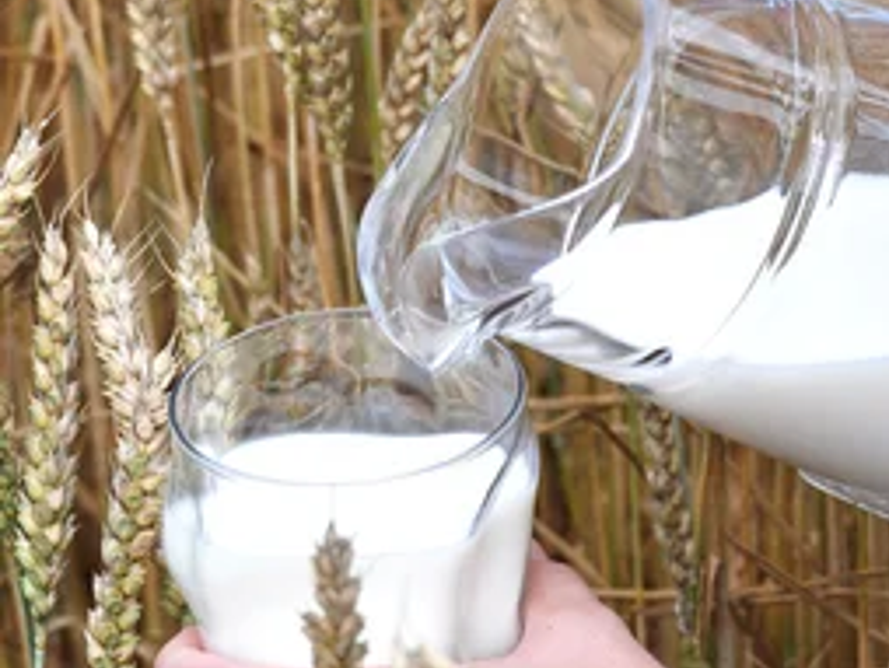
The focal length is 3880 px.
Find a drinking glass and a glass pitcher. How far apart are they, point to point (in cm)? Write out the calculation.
Drinking glass: pixel (355, 480), depth ≈ 85.2 cm
Glass pitcher: pixel (845, 229), depth ≈ 88.4 cm
Gap in the image plane ≈ 12.3 cm
Depth gap = 88.4 - 85.2 = 3.2 cm
Distance = √(gap in the image plane² + depth gap²) = √(12.3² + 3.2²) = 12.7 cm
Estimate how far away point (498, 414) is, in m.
0.91
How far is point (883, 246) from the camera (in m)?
0.89
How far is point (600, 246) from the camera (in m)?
0.87
